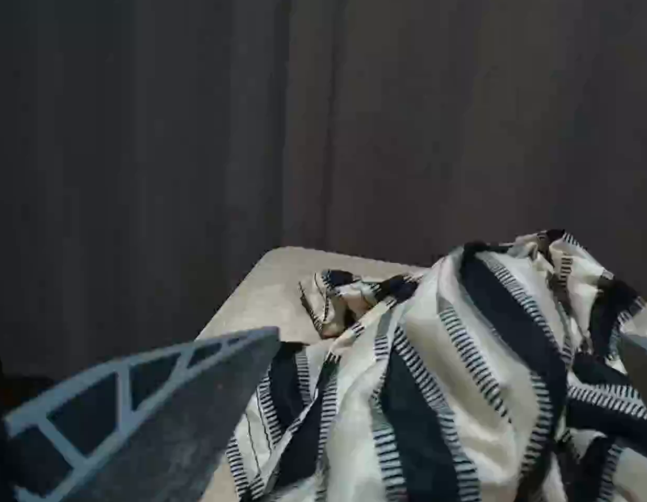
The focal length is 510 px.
> what is distance of the surface at x=384, y=44 to the camera
The surface at x=384, y=44 sits 77.3 cm from the camera.
> Find the depth of the surface at x=48, y=358.
The depth of the surface at x=48, y=358 is 129.1 cm.
> Is the surface at x=535, y=406 farther from the camera than the surface at x=83, y=201, or is it the other way around?
Looking at the surface at x=535, y=406 and the surface at x=83, y=201, the one further back is the surface at x=83, y=201.
> Please report the distance between the lens and the surface at x=622, y=102.
The camera sees the surface at x=622, y=102 at a depth of 73.2 cm.
